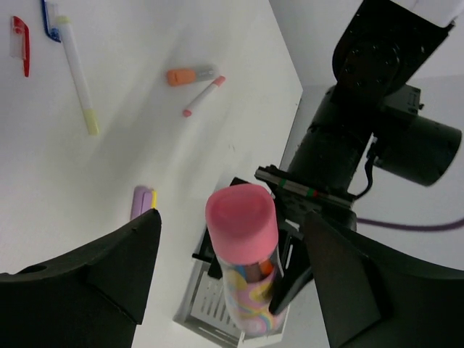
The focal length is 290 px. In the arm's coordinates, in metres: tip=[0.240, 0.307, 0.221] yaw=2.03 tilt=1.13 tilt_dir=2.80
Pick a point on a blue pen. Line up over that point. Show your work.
Blue pen: pixel (52, 32)
Going straight down, the gripper lands at: (26, 177)
Gap right in the picture ≈ 0.039 m
Gap up in the picture ≈ 0.144 m
Picture right, in the arm's axes = (cos(yaw), sin(yaw)) = (cos(2.03), sin(2.03)) = (-0.443, 0.896)
Picture up, in the arm's axes = (-sin(yaw), cos(yaw)) = (-0.896, -0.443)
Move = gap right × picture right + gap up × picture up = 0.039 × (-0.443, 0.896) + 0.144 × (-0.896, -0.443) = (-0.146, -0.029) m
New position = tip + move = (0.240, 0.307) + (-0.146, -0.029) = (0.094, 0.278) m
Distance to move = √((-0.146)² + (-0.029)²) = 0.149 m
Already lined up (within 0.02 m)? 0.149 ≥ 0.02, so no
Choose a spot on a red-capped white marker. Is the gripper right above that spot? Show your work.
Red-capped white marker: pixel (216, 83)
Going straight down, the gripper lands at: (26, 177)
Gap right in the picture ≈ 0.310 m
Gap up in the picture ≈ 0.124 m
Picture right, in the arm's axes = (cos(yaw), sin(yaw)) = (cos(2.03), sin(2.03)) = (-0.443, 0.896)
Picture up, in the arm's axes = (-sin(yaw), cos(yaw)) = (-0.896, -0.443)
Move = gap right × picture right + gap up × picture up = 0.310 × (-0.443, 0.896) + 0.124 × (-0.896, -0.443) = (-0.248, 0.223) m
New position = tip + move = (0.240, 0.307) + (-0.248, 0.223) = (-0.008, 0.530) m
Distance to move = √((-0.248)² + 0.223²) = 0.334 m
Lined up (within 0.02 m)? 0.334 ≥ 0.02, so no
